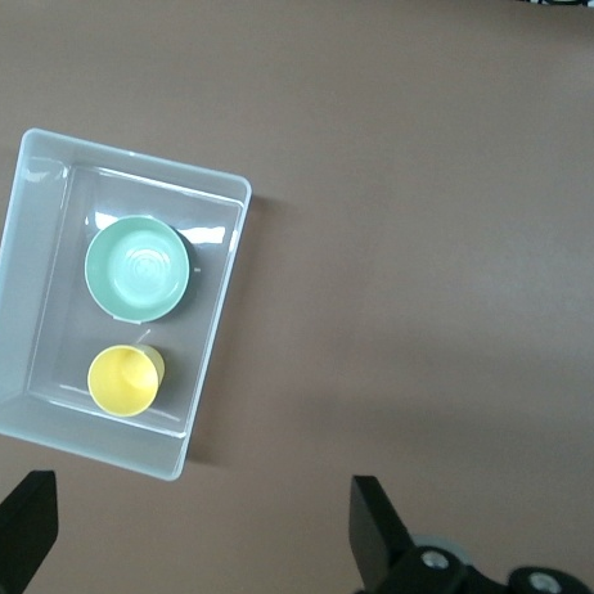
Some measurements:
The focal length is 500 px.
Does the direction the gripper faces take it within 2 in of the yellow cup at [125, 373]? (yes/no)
No
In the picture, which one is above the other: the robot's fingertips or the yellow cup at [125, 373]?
The yellow cup at [125, 373]
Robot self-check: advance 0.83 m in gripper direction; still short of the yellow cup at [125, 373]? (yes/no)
No
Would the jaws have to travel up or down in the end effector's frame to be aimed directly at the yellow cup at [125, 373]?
Down
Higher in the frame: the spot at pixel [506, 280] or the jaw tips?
The spot at pixel [506, 280]
